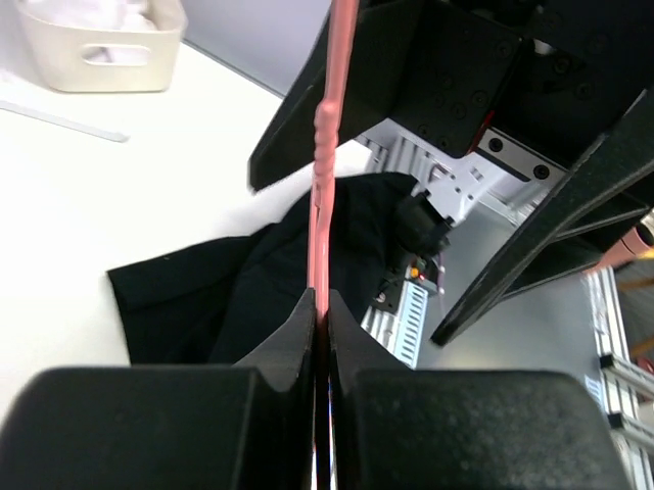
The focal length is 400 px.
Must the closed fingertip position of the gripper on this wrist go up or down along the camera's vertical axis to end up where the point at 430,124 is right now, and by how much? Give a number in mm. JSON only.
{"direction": "up", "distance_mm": 71}

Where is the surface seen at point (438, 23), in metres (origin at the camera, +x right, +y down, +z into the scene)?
(0.040, -0.082, 0.143)

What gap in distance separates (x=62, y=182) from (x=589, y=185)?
0.574 meters

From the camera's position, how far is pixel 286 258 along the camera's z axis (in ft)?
1.655

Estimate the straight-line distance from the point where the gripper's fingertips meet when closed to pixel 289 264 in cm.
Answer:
35.5

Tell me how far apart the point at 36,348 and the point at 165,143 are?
0.327m

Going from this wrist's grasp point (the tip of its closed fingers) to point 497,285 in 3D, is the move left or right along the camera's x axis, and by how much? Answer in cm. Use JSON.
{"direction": "right", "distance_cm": 4.3}

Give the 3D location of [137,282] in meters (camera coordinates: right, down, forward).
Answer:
(-0.226, 0.040, 0.468)

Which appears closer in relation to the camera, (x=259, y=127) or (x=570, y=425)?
(x=570, y=425)

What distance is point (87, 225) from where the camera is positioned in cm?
48.6

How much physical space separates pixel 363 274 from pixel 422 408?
0.491 metres

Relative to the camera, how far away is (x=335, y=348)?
89 millimetres

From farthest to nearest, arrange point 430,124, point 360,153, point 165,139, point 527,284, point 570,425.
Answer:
point 360,153, point 165,139, point 430,124, point 527,284, point 570,425

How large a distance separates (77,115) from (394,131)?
1.874ft

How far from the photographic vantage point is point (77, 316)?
16.99 inches

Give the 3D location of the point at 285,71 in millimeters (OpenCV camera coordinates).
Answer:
(-86, -356, 798)

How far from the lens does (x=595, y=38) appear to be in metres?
0.116

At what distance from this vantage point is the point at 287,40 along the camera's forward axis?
0.749 meters

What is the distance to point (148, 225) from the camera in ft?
1.701

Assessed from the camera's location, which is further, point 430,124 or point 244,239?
point 244,239

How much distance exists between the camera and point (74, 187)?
503 mm

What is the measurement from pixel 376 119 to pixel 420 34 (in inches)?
1.40

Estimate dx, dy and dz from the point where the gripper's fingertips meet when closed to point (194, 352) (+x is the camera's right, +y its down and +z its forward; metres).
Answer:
(-0.148, 0.097, 0.296)

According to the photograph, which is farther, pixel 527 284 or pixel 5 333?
pixel 5 333

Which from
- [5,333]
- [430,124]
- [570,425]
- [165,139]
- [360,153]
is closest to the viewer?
[570,425]

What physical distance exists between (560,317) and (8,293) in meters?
0.858

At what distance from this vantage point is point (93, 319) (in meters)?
0.437
